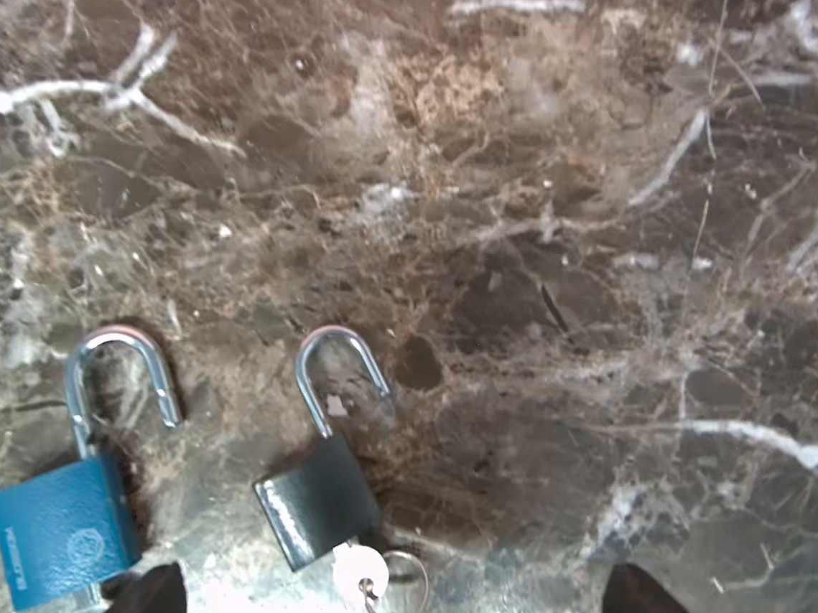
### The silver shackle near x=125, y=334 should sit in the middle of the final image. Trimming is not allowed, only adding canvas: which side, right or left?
Left.

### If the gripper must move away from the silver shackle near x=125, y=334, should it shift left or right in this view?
Right.

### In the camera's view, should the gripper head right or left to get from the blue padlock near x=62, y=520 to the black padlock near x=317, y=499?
Right.

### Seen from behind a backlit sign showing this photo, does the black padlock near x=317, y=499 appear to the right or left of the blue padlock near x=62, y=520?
Left.

